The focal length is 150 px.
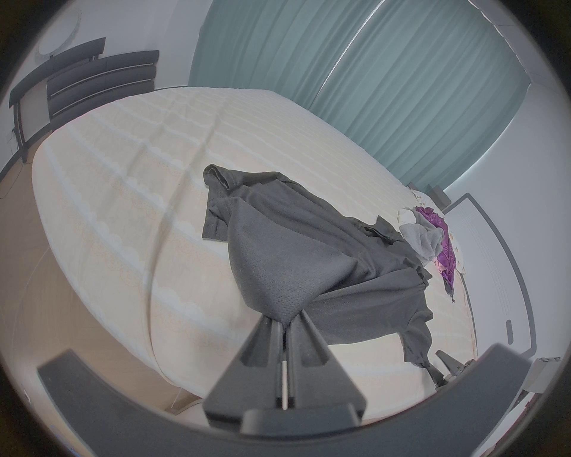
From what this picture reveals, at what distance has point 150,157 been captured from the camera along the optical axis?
192 mm

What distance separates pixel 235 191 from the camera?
0.710 ft

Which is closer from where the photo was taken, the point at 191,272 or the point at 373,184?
the point at 191,272

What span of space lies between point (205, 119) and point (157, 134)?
144 mm

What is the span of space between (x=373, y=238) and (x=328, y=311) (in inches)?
8.61

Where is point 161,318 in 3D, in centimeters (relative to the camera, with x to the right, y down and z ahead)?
(-11.9, 8.7, 11.1)

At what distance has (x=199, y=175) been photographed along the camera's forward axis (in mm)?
221

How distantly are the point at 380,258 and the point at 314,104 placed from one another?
1.53 metres

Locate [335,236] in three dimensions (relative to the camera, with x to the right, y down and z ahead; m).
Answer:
(0.087, 0.013, 0.261)

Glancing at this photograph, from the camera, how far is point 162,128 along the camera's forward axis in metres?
0.24

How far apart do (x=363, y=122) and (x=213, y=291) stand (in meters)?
1.66

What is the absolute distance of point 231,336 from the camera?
0.13 metres

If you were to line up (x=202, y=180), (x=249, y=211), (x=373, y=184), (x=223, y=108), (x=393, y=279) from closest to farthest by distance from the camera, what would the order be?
(x=249, y=211), (x=202, y=180), (x=393, y=279), (x=223, y=108), (x=373, y=184)

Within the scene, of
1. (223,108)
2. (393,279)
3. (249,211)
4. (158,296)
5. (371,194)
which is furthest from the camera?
(371,194)

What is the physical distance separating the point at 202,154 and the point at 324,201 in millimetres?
248

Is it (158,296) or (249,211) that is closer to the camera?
(158,296)

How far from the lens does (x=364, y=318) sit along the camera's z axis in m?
0.20

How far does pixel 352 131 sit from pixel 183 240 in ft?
5.35

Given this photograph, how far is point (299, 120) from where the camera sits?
0.68 metres

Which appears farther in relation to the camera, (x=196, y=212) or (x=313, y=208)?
(x=313, y=208)

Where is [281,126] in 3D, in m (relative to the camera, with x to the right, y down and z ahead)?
(-0.013, -0.373, 0.500)

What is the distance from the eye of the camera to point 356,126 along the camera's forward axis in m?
1.21

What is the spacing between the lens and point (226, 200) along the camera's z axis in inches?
7.58
